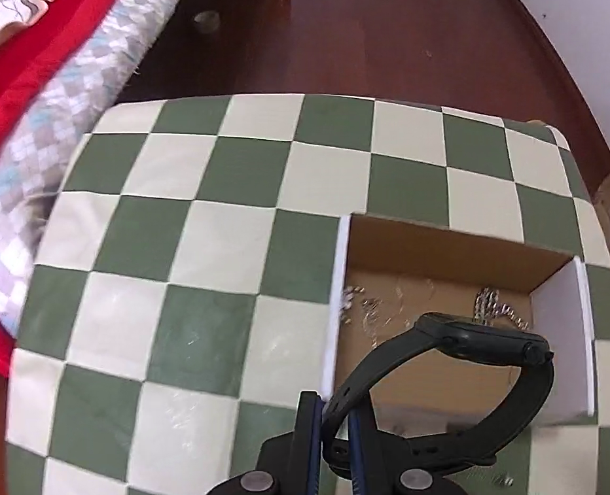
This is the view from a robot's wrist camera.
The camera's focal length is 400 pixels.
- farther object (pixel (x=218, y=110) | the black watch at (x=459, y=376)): Pixel (x=218, y=110)
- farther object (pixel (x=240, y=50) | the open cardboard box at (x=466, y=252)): Pixel (x=240, y=50)
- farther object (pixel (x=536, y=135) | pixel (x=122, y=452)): Pixel (x=536, y=135)
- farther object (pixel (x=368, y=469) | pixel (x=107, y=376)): Pixel (x=107, y=376)
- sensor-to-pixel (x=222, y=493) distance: 0.071 metres
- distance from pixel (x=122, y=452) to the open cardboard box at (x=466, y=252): 0.297 metres
